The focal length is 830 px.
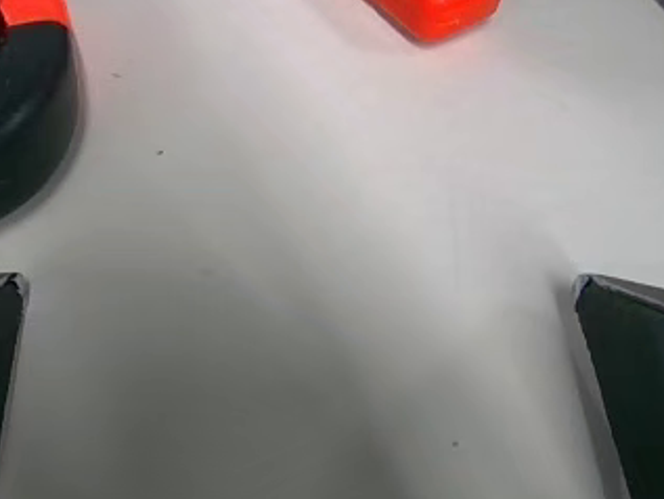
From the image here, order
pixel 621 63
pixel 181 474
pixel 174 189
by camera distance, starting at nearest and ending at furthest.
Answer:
pixel 181 474 < pixel 174 189 < pixel 621 63

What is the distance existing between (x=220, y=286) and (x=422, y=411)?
0.029m

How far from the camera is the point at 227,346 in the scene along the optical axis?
99 mm

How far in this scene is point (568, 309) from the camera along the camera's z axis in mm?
108

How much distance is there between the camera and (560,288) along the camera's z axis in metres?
0.109

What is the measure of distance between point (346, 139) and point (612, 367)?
0.155 feet

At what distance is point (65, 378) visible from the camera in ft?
0.313

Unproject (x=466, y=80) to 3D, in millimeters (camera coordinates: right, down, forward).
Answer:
(20, -25, 127)

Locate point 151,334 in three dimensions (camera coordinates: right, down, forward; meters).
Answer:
(-0.022, 0.010, 0.099)

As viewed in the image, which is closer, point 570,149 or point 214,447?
point 214,447

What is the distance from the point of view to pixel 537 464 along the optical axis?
9.6 centimetres

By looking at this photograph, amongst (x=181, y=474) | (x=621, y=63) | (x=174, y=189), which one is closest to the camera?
(x=181, y=474)

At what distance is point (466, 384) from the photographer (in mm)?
100

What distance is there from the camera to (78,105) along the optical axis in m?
0.111

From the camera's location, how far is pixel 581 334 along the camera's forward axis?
0.340 ft

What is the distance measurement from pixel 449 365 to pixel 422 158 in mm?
32

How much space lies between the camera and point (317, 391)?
0.098 metres

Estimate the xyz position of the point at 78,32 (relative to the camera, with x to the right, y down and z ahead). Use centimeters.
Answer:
(-3.9, -3.4, 12.5)

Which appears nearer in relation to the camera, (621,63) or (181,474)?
(181,474)

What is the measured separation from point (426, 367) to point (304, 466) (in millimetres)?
19

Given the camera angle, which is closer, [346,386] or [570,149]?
[346,386]

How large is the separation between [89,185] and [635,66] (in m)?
0.084
